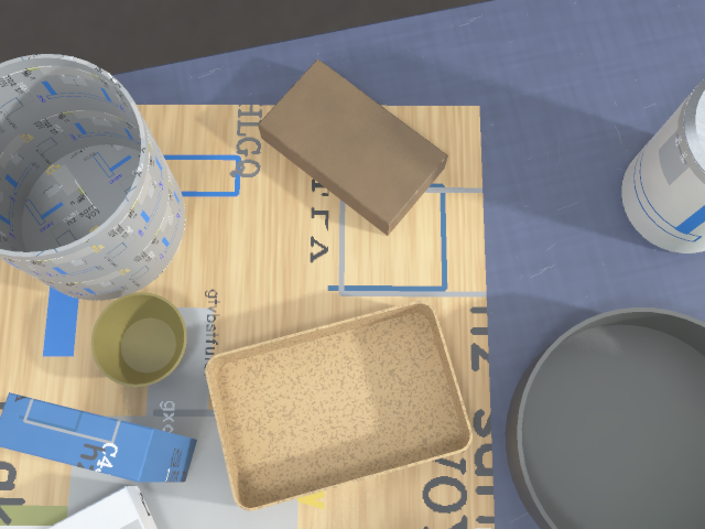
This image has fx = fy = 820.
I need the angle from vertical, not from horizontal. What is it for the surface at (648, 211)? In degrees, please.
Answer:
0
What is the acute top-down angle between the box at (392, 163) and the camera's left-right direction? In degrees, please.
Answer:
39
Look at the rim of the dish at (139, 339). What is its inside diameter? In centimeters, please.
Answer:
5
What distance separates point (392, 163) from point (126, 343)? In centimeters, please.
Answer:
19
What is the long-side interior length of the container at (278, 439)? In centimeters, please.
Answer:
13
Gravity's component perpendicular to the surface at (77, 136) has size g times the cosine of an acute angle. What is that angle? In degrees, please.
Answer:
88
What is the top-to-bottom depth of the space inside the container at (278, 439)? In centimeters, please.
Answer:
3
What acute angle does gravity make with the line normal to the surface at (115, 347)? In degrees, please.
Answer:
62
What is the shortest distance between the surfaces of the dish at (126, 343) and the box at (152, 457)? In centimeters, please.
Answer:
2
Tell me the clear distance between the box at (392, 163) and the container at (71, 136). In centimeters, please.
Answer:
6
